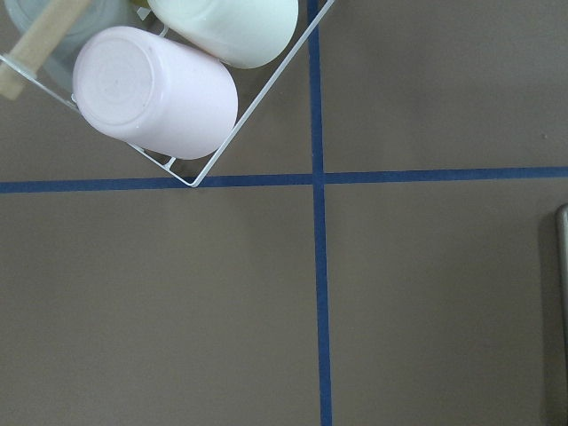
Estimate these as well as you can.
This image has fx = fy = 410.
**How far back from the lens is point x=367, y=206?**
approximately 37 centimetres

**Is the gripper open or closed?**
Can't tell, no gripper visible

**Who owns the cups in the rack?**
The photo can't show who owns the cups.

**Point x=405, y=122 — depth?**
approximately 37 centimetres

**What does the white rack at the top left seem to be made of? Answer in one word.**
Metal

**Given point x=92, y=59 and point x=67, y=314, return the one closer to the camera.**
point x=92, y=59

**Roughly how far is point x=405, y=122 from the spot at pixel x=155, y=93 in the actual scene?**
approximately 24 centimetres

